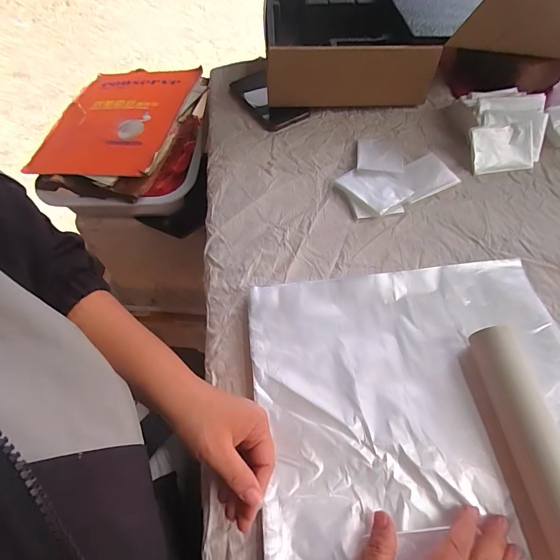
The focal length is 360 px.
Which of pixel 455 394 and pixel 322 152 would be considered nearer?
pixel 455 394

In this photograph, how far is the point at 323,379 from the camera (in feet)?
1.157

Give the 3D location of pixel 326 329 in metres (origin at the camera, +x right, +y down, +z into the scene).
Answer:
(0.049, 0.053, 0.383)

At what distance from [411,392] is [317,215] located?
9.58 inches

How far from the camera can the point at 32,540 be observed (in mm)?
121

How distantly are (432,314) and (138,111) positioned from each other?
2.014ft

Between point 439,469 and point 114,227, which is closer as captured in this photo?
point 439,469

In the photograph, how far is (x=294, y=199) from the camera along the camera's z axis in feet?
1.629

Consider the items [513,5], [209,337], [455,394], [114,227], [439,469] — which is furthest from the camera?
[114,227]

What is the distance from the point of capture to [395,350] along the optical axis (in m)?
0.373

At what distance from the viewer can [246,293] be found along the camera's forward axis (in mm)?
423

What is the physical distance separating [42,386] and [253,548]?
21.9 cm

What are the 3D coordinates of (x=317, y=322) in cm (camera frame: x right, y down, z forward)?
(4.0, 4.5, 38.7)

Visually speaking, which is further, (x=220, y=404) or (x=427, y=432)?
(x=427, y=432)

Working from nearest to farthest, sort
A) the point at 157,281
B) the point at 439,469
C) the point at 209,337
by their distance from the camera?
1. the point at 439,469
2. the point at 209,337
3. the point at 157,281

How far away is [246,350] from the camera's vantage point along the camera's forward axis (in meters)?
0.378

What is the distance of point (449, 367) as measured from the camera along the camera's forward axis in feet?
1.184

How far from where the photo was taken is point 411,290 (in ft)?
1.307

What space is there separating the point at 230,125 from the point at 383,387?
1.571 feet

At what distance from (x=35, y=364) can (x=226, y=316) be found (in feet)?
0.759

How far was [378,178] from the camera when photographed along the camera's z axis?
1.615 ft

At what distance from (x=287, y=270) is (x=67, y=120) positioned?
564 mm

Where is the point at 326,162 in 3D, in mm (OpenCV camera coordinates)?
(68, -173, 534)
